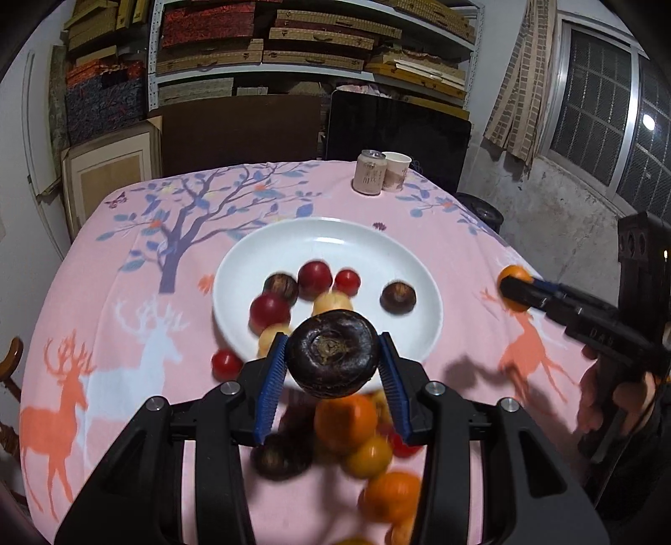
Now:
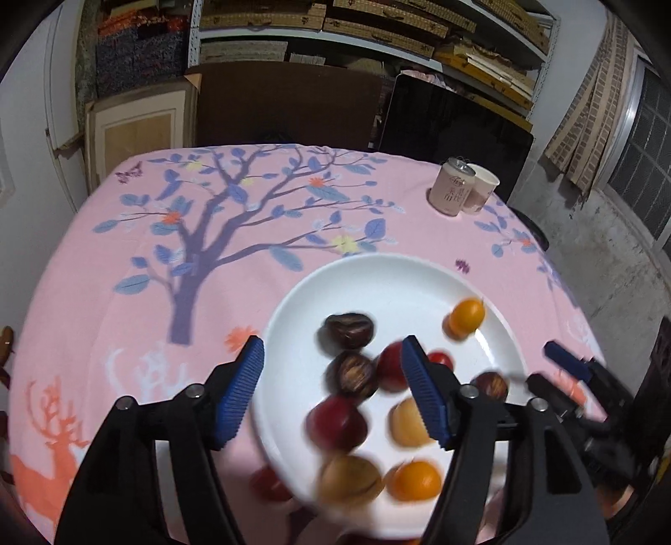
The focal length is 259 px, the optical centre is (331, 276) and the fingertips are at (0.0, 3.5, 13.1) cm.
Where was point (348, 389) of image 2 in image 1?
[276, 293]
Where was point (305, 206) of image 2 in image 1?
[252, 204]
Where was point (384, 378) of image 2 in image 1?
[304, 287]
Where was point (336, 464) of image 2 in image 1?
[267, 332]
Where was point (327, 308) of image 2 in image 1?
[264, 257]
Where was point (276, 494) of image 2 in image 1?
[230, 367]
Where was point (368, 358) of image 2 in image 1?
[290, 275]
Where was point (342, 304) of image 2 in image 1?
[276, 255]
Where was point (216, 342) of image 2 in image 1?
[191, 287]
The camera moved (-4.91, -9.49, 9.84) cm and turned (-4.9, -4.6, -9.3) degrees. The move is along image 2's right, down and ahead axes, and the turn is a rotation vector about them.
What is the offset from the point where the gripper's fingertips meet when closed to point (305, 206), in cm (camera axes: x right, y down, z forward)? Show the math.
Match in image 1: (252, 204)
Lens distortion: too large to triangulate
Depth ≈ 35.0 cm
Right of the camera ≈ -3.7 cm
Down from the camera ≈ -9.7 cm
Offset = (right, down, depth) - fingertips = (-3.7, -9.7, 35.0) - (0.0, 3.5, 13.1) = (-3.7, -13.2, 21.9) cm
Between the fingers? no
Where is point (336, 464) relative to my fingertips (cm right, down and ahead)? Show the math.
Match in image 1: (267, 332)
Lens distortion: too large to triangulate
Depth ≈ 12.8 cm
Right of the camera ≈ 0.3 cm
Down from the camera ≈ 11.5 cm
Offset = (right, down, depth) - fingertips = (0.3, 11.5, 12.8) - (0.0, 3.5, 13.1) = (0.3, 8.0, -0.3) cm
Between the fingers? no
